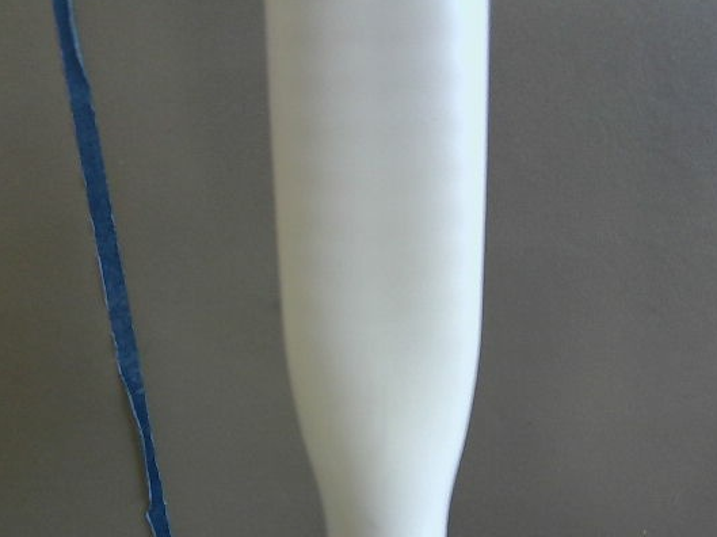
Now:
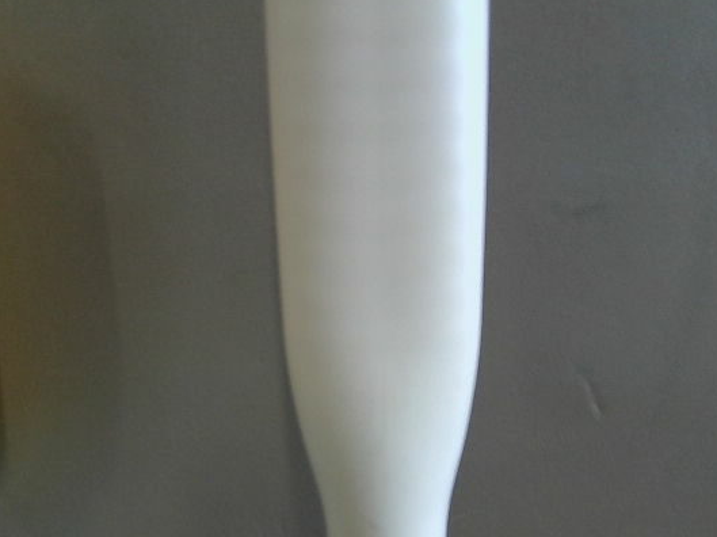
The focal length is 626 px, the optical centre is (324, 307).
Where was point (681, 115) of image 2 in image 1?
hidden
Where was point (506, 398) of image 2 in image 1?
[253, 464]
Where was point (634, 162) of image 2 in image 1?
hidden
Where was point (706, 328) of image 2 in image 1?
hidden
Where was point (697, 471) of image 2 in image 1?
hidden
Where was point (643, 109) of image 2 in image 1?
hidden
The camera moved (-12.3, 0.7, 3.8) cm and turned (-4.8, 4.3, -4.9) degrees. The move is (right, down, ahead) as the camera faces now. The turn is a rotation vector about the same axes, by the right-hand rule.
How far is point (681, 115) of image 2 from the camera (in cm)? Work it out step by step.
Same point in image 1: hidden, so can't triangulate
Estimated depth ≈ 20.3 cm
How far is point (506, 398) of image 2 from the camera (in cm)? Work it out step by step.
Same point in image 1: (253, 464)
Lens distortion: small
With the camera's turn undone = (253, 464) rotated by (4.8, -4.3, 4.9) degrees = (196, 402)
Disparity in x = 196 − 506 = -310 px
Pixels from centre = 196 − 324 = -128 px
Depth = (focal length × move right − pixels from centre × move ahead) / disparity = (626 × (-12.3) − (-128) × 3.8) / (-310) = (-7699.8 − (-486.4)) / (-310) = -7213.4 / (-310) = 23.3 cm
